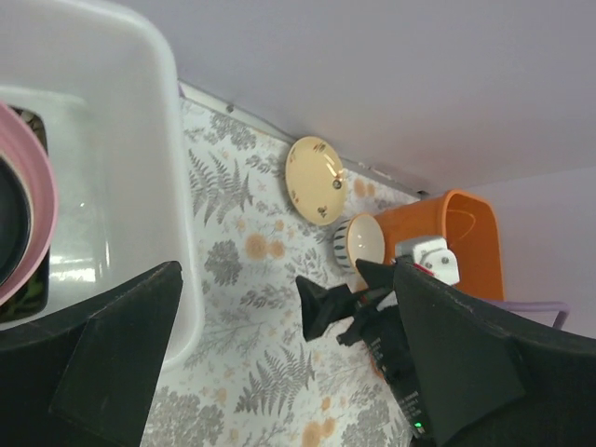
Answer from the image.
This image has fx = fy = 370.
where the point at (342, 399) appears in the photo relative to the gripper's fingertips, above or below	Below
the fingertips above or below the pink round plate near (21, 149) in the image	Below
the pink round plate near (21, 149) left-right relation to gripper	Left
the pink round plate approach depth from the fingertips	15.3 cm
